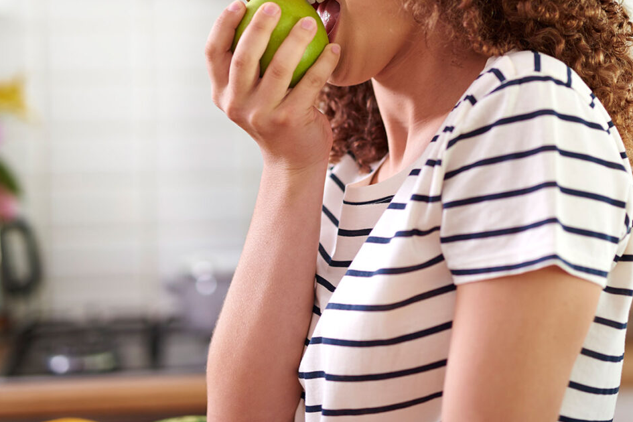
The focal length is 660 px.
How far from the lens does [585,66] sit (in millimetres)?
621

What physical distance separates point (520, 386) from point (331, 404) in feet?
0.61

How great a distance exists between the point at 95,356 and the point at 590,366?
1.37 m

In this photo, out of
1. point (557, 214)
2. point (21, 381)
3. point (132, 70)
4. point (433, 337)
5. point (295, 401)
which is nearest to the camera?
point (557, 214)

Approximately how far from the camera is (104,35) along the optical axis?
6.86ft

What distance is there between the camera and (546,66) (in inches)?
20.6

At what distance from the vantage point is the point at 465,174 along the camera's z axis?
20.3 inches

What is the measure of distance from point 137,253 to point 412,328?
1.73 m

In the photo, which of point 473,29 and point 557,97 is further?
point 473,29

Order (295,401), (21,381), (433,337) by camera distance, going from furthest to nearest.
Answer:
1. (21,381)
2. (295,401)
3. (433,337)

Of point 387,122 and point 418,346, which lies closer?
point 418,346

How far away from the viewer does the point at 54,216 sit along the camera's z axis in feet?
6.99

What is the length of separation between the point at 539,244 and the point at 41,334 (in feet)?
5.82

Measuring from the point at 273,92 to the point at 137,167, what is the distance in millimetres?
1581

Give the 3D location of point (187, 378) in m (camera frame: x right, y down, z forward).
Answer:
(-0.31, 0.40, 1.60)

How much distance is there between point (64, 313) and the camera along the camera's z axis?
6.96 feet

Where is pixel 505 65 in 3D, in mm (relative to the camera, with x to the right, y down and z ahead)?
(154, -119, 539)

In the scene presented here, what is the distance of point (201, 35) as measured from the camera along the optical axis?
2123 millimetres

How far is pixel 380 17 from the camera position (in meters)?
0.67

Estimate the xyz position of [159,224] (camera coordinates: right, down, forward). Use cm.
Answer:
(-52, 4, 216)

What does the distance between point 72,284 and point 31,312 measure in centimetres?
16

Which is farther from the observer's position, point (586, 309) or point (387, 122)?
point (387, 122)

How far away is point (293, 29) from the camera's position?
2.12 feet
